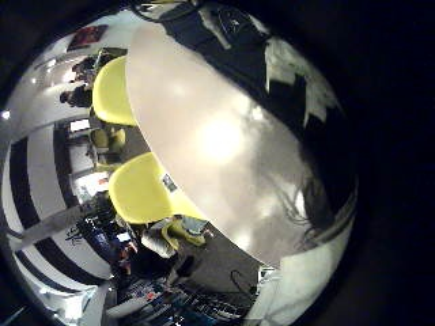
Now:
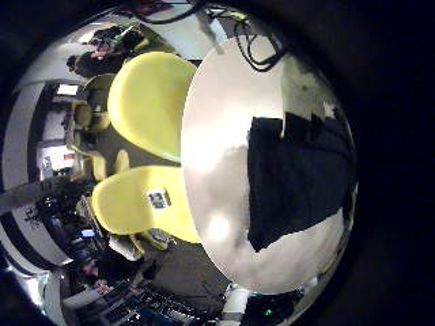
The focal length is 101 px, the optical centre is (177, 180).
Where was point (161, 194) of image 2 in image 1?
[169, 176]
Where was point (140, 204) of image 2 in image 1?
[156, 190]
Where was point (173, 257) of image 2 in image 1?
[209, 251]
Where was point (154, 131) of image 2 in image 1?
[129, 107]
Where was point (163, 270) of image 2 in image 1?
[205, 268]
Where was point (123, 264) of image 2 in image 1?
[157, 263]
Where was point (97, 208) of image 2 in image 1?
[114, 200]
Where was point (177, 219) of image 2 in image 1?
[193, 196]
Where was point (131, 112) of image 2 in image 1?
[108, 102]
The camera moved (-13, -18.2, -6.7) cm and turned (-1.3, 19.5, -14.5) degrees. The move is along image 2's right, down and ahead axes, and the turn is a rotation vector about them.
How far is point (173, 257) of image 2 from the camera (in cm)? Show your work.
Same point in image 1: (209, 251)
Lens distortion: too large to triangulate
Estimated depth: about 138.4 cm
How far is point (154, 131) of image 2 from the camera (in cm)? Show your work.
Same point in image 1: (129, 107)
Lens distortion: too large to triangulate
Estimated depth: about 31.8 cm
